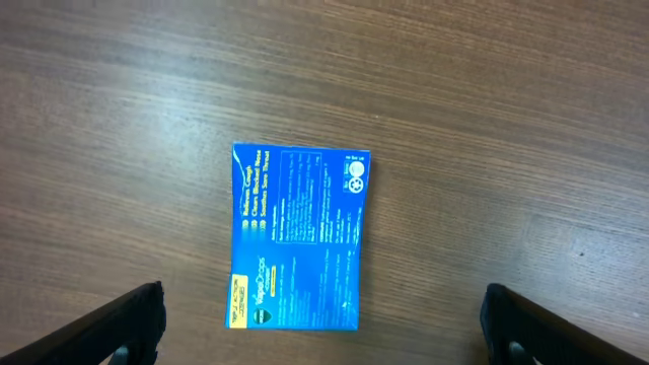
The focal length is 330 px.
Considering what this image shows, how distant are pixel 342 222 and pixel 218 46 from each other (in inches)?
5.60

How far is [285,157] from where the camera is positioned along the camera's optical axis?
191 millimetres

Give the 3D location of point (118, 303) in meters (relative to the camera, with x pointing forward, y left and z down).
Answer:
(0.077, 0.049, 0.028)

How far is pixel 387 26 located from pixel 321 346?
0.225m

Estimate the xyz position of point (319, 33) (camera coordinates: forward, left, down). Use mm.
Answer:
(220, 3, -100)

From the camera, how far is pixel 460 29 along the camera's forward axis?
8.81 inches

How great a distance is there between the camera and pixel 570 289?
0.236 metres

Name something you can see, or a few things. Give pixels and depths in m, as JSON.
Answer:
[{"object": "flat blue box", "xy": [299, 238], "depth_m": 0.192}]

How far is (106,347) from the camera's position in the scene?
0.071 m

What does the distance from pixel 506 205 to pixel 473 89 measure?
0.276ft

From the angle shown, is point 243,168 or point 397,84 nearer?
point 243,168

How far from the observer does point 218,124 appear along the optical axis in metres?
0.220

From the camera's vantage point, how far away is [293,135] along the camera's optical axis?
22.2 cm

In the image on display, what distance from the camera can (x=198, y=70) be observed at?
0.715 ft

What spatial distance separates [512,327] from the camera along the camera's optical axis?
0.261 ft

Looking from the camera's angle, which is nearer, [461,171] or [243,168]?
[243,168]

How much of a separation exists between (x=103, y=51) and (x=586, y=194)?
347 millimetres

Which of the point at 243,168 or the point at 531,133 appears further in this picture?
the point at 531,133
